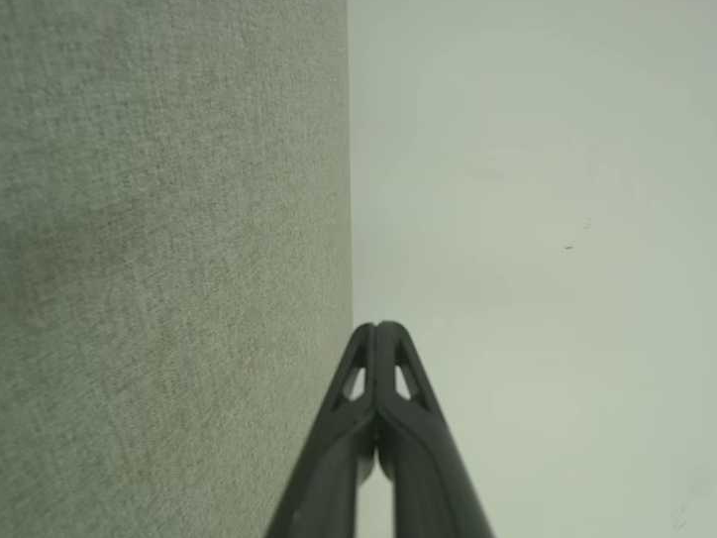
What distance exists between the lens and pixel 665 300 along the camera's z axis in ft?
1.408

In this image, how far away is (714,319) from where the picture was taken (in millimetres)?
416

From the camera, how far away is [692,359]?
427 millimetres

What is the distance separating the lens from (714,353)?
0.420 m

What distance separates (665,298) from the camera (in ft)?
1.408
